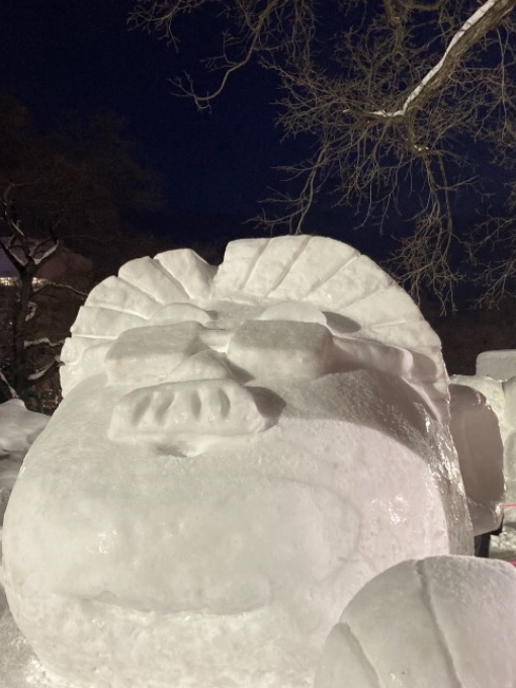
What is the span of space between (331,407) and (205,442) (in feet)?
1.67

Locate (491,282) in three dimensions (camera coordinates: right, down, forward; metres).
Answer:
(2.87, -0.75, 10.53)

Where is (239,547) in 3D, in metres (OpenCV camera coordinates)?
(-0.06, 0.70, 2.88)

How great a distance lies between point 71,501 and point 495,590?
62.7 inches

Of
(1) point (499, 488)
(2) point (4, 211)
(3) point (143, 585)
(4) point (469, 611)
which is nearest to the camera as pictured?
(4) point (469, 611)

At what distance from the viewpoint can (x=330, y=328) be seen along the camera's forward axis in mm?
3691

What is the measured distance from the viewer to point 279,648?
2916 millimetres

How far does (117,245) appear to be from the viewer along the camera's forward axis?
24.0 meters

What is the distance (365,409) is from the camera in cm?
332

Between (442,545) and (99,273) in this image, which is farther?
(99,273)

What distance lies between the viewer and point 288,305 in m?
3.74

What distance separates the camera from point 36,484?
324cm

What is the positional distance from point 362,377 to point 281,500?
2.56 feet

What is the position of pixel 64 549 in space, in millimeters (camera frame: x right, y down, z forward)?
(-699, 742, 3026)

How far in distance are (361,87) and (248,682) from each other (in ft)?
23.6

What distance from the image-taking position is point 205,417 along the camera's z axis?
3.11 meters

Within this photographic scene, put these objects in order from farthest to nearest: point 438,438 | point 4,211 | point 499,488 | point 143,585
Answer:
point 4,211
point 499,488
point 438,438
point 143,585

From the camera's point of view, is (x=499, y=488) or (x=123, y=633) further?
(x=499, y=488)

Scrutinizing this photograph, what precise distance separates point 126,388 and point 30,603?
94cm

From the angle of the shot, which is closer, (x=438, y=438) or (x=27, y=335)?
(x=438, y=438)

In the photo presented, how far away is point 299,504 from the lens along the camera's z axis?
2.94m

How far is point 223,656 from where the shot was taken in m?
2.94

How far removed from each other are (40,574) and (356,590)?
3.83 ft
